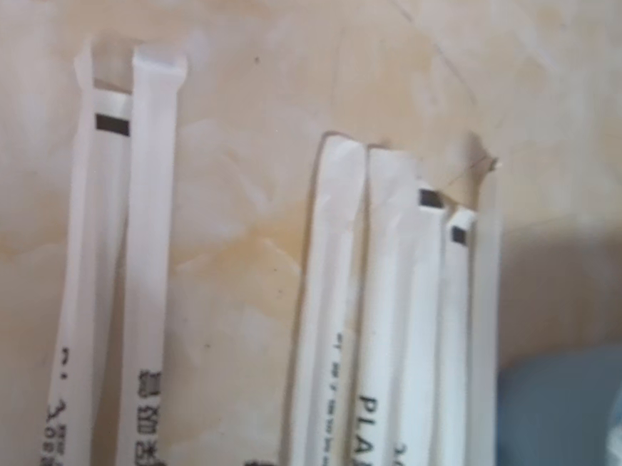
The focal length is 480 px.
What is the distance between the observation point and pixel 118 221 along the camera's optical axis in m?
0.116

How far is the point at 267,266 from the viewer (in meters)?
0.135

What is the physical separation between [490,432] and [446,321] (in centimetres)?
3.2

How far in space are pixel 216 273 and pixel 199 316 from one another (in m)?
0.012

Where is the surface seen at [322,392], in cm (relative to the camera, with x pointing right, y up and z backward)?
(0.2, -4.1, -13.8)

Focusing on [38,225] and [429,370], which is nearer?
[38,225]

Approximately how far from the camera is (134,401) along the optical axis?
0.373 feet

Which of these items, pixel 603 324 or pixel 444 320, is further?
pixel 603 324

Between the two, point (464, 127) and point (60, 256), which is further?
point (464, 127)

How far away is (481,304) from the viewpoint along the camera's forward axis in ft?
0.536

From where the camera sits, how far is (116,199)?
11.6 cm

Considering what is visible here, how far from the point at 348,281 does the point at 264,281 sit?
0.083 feet

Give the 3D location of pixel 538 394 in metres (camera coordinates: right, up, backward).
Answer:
(0.057, -0.040, -0.146)

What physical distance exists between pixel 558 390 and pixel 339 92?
9.4 centimetres

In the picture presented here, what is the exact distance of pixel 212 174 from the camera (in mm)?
130

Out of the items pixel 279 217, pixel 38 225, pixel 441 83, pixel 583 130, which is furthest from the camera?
pixel 583 130

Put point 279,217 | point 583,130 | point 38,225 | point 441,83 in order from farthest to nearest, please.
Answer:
point 583,130 > point 441,83 > point 279,217 > point 38,225

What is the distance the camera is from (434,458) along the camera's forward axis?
15.2cm

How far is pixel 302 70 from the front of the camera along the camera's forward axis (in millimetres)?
147

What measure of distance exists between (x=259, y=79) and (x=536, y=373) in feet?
0.361

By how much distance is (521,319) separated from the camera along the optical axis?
0.569 ft

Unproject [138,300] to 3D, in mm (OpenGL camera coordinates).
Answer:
(-44, -16, -116)

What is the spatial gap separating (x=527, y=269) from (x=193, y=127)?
11.7cm
